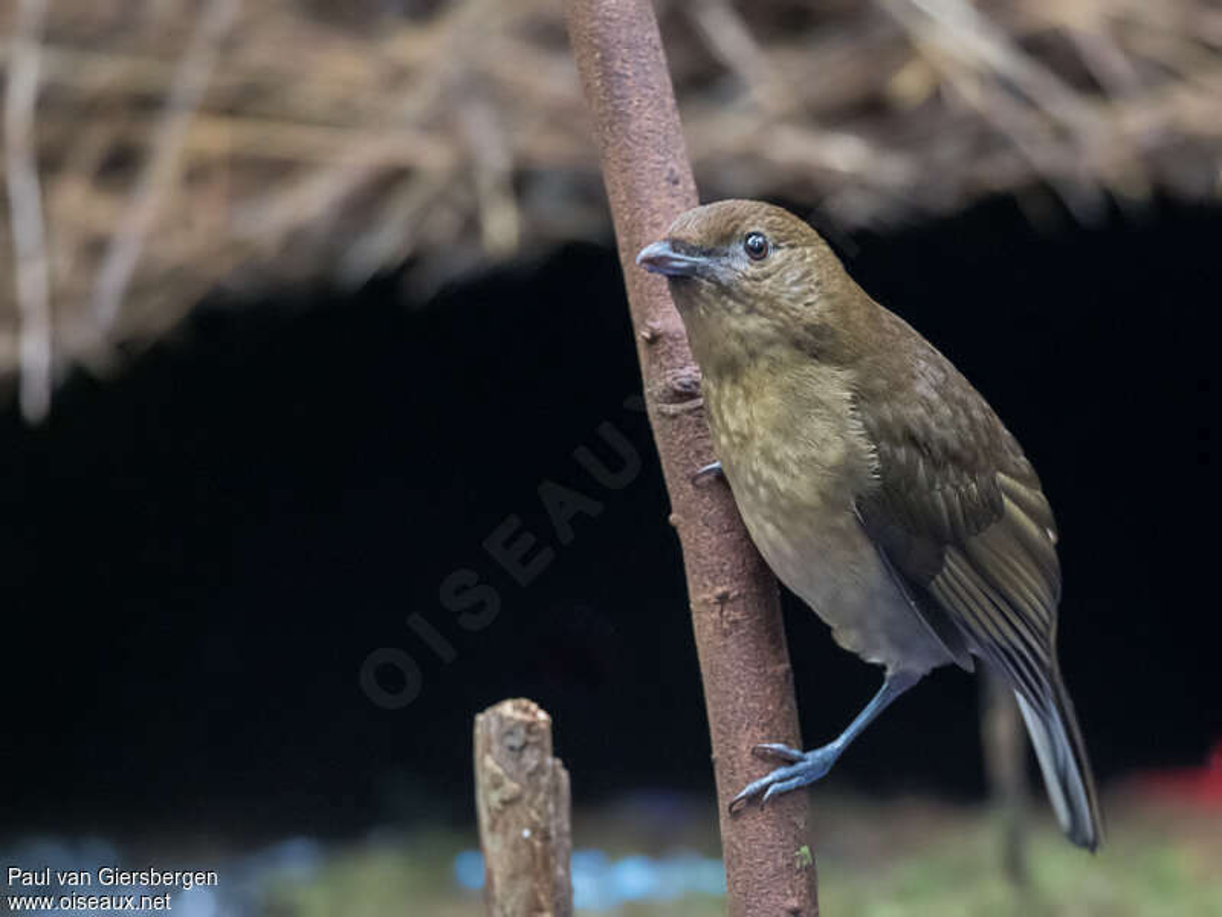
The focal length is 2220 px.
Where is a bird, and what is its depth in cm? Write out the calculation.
Pixel: (871, 485)
Opposite edges: (706, 205), (1095, 847)
Span in the image = sqrt((1095 - 706)**2 + (847 - 205)**2) = 751 px
Actual span ~ 21.5 cm
Distance from the camera = focal length * actual span / span in the image = 2220 * 21.5 / 751 = 63.6 cm
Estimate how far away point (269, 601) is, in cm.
87.7
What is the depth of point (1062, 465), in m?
0.869
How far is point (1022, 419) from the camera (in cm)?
86.0
